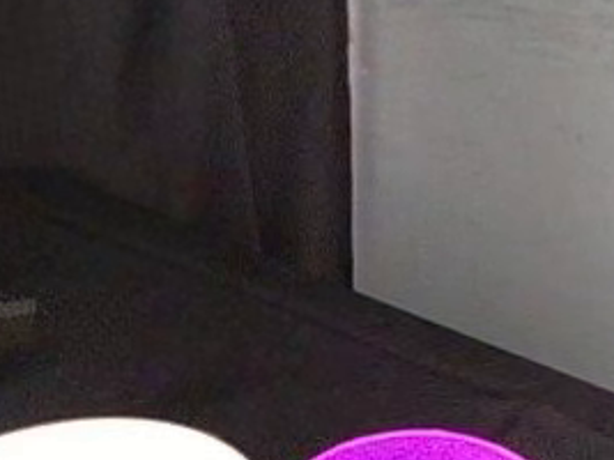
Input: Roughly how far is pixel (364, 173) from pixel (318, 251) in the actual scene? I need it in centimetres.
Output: approx. 9.8 centimetres
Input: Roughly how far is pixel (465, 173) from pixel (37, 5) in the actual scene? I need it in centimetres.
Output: approx. 43.0 centimetres
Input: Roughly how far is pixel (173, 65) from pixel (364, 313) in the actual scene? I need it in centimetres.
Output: approx. 43.1 centimetres
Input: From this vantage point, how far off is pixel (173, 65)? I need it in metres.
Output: approx. 0.909 metres
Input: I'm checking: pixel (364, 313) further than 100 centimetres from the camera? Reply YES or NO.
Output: NO
